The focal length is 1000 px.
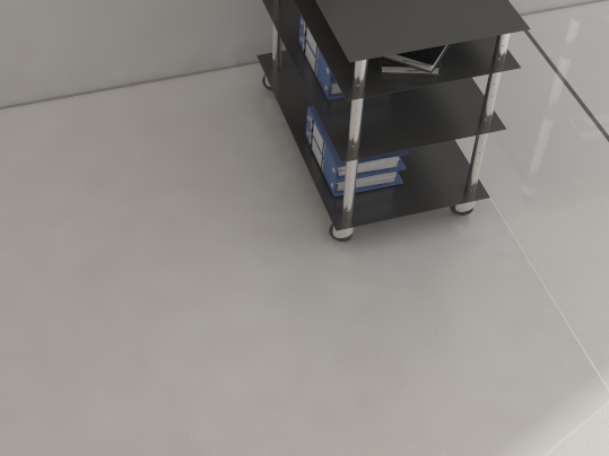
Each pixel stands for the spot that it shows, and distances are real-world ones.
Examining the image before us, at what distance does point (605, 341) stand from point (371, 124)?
39.0 inches

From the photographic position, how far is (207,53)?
4.07m

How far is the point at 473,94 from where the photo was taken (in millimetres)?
3382

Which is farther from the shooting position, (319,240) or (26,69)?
(26,69)

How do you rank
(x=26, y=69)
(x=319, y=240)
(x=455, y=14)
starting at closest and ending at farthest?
(x=455, y=14), (x=319, y=240), (x=26, y=69)

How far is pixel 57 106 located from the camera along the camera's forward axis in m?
3.96

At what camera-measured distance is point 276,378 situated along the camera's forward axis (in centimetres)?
314

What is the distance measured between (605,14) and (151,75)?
6.45 ft

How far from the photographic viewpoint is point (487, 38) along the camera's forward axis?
10.4 feet

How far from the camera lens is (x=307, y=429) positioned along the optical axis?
302 centimetres

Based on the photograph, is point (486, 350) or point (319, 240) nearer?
point (486, 350)

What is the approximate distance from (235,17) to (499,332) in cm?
165

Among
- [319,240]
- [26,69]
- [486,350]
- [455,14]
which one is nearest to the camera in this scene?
[455,14]

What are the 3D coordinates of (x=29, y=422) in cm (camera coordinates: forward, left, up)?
(300, 83, -59)

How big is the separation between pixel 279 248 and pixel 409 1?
0.97 meters

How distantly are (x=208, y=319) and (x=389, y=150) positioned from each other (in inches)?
31.7

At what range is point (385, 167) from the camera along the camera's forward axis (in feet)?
11.3

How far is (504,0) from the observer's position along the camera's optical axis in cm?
307

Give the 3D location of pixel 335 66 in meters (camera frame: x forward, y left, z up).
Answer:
(3.06, -0.09, 0.50)

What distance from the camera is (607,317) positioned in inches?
120

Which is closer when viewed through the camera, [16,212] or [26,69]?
[16,212]

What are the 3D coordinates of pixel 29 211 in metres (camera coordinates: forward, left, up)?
(3.58, 0.99, 0.06)

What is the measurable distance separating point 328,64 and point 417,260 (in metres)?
0.81
